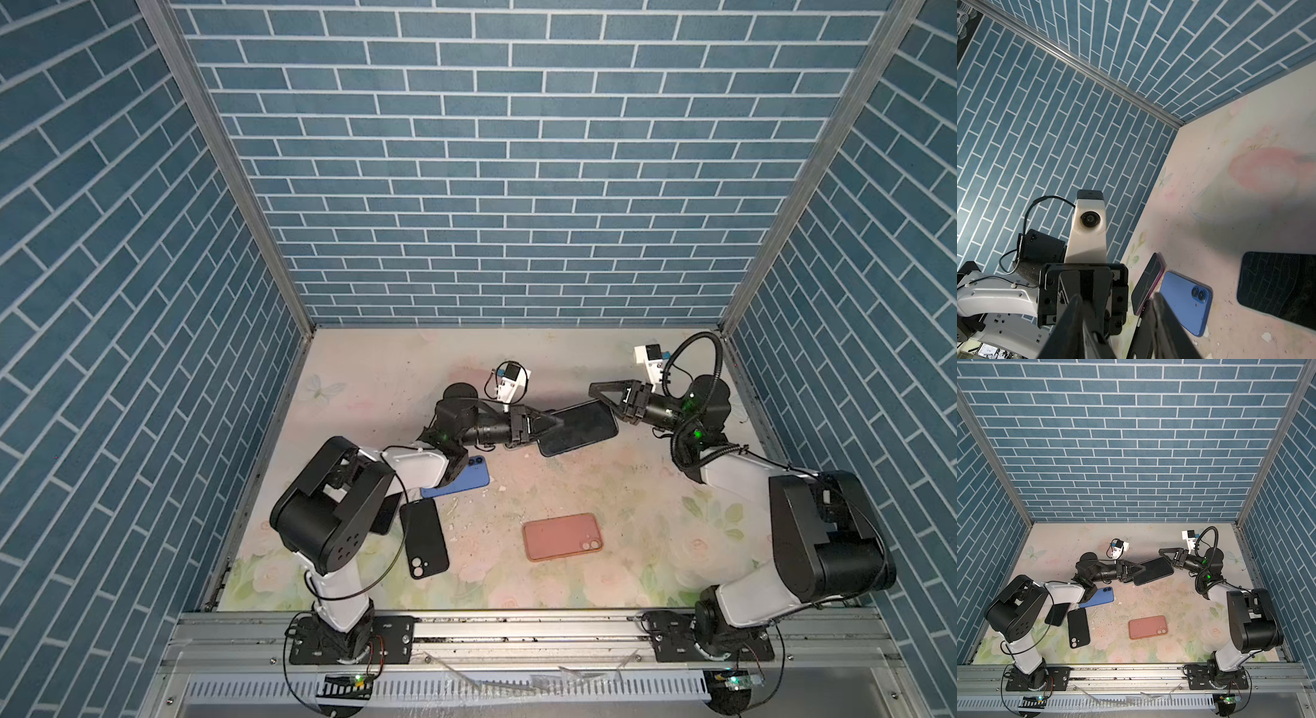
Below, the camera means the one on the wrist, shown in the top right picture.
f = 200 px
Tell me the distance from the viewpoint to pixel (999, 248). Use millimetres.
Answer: Approx. 702 millimetres
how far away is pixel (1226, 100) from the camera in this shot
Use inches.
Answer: Approx. 24.1 inches
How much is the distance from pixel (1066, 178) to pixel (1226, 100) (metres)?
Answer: Approx. 0.586 metres
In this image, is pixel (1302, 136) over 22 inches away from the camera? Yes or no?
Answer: No
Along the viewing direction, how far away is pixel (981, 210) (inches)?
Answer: Approx. 26.9 inches
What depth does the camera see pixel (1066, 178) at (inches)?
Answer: Approx. 30.3 inches
